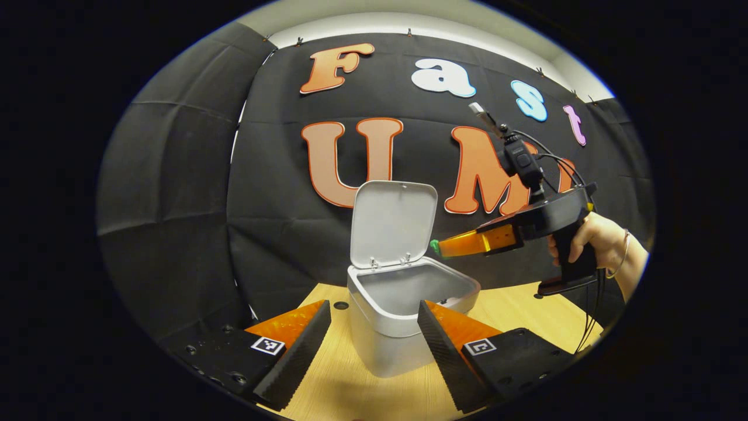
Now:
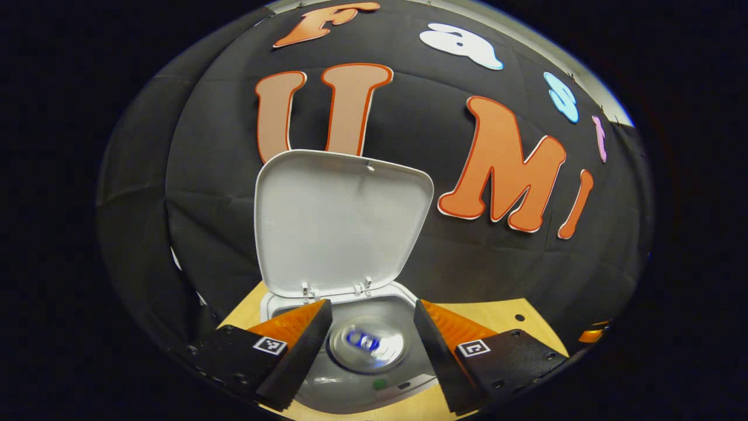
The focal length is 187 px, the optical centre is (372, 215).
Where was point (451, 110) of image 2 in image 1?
[442, 140]
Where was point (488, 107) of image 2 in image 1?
[467, 133]
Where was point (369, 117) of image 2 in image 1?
[392, 156]
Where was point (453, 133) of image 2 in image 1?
[446, 156]
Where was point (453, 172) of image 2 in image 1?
[451, 183]
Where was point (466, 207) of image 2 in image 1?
[464, 205]
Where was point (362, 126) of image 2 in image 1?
[389, 162]
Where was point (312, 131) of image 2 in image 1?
[355, 167]
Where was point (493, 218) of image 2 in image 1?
[487, 211]
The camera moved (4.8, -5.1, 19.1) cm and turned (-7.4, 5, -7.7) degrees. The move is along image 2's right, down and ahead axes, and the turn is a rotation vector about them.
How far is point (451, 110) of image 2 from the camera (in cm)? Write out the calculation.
Match in image 1: (442, 140)
Lens distortion: too large to triangulate
Estimated depth ≈ 30.0 cm
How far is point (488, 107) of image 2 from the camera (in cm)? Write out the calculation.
Match in image 1: (467, 133)
Lens distortion: too large to triangulate
Estimated depth ≈ 28.3 cm
